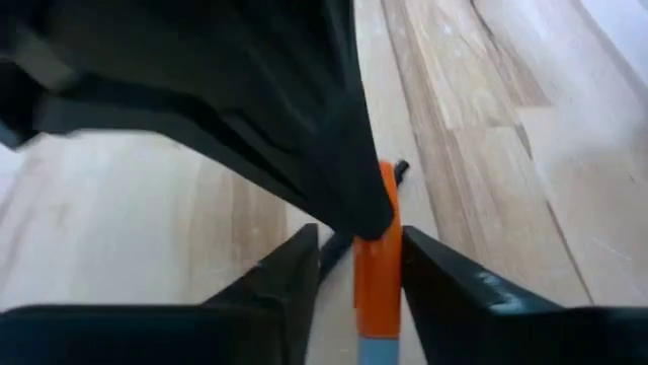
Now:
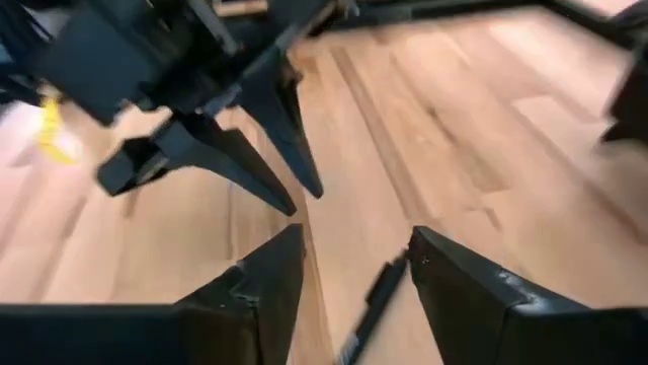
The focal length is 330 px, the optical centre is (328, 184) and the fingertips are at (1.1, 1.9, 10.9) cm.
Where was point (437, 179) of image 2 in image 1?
[461, 82]
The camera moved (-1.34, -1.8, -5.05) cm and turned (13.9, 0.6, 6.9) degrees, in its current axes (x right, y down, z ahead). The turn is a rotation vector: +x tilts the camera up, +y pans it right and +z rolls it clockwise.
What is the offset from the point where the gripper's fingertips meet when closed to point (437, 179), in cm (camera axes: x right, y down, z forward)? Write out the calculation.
In image 1: (461, 82)
Lens distortion: small
Without the rotation = (461, 82) rotated by (-13.9, -0.6, -6.9) degrees = (443, 151)
Parallax in y = 151 - 179 = -28 px
Pixels from centre = 151 - 184 = -33 px
Depth = (focal length * move down - pixels from centre * move ahead) / parallax = (330 * (-1.8) - (-33) * (-5.05)) / (-28) = (-594 - 166.65) / (-28) = -760.65 / (-28) = 27.2 cm
Right of the camera = (x - centre x) * depth / focal length = (437 - 328) * 27.2 / 330 = 9.0 cm
Down from the camera = (y - centre y) * depth / focal length = (179 - 184) * 27.2 / 330 = -0.4 cm
Offset = (right, down, depth) - fingertips = (9.0, -0.4, 27.2) - (1.1, 1.9, 10.9) = (7.9, -2.3, 16.3) cm
Between the fingers? no
